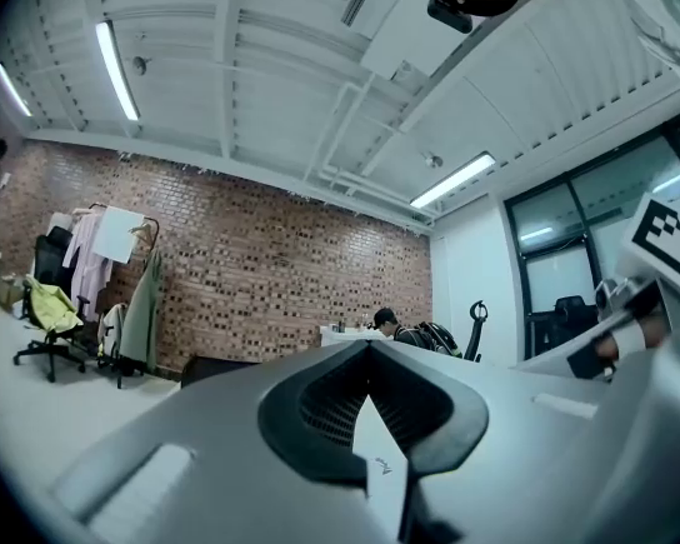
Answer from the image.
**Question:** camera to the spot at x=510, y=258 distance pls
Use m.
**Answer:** around 1.79 meters

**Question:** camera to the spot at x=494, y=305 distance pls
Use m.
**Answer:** around 1.91 meters

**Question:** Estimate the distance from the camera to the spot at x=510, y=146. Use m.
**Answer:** around 1.40 meters

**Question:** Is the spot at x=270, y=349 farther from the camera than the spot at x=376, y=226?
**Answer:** nope

